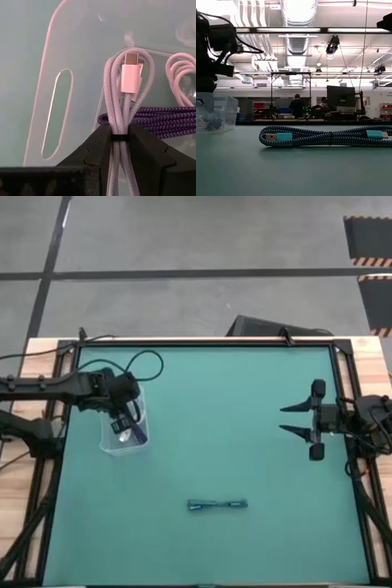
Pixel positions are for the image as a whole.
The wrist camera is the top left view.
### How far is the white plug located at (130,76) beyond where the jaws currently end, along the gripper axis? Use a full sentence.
Depth-wise, along the approach, the white plug located at (130,76) lies in front of the fingers by 1.1 cm.

